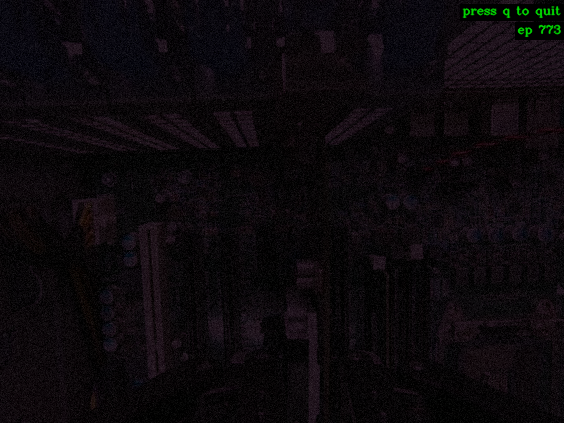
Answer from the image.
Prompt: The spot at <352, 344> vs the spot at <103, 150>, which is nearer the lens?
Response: The spot at <103, 150>, I think.

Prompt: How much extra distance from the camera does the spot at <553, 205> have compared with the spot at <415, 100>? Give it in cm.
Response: Roughly 10.9 cm farther from the camera.

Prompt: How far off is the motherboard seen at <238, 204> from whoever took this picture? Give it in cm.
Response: I'd estimate 19.4 cm.

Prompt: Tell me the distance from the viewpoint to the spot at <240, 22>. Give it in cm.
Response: Maybe 7.0 cm.

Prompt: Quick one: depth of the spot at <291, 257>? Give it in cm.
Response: That's 19.7 cm.

